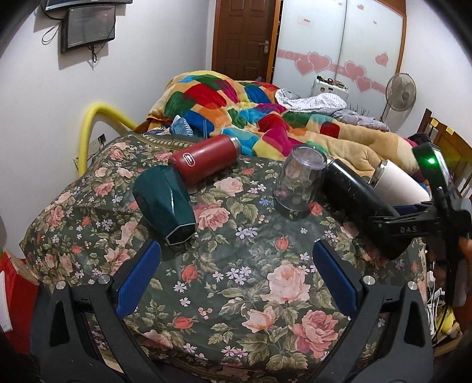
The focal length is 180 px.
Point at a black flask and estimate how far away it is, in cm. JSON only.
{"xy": [363, 206], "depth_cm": 21.8}
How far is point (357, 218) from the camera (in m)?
0.234
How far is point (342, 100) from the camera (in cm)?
86.2
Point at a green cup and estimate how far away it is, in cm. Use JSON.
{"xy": [165, 203], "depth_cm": 19.2}
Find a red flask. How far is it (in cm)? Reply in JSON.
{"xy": [206, 161], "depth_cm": 27.5}
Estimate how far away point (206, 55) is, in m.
2.159
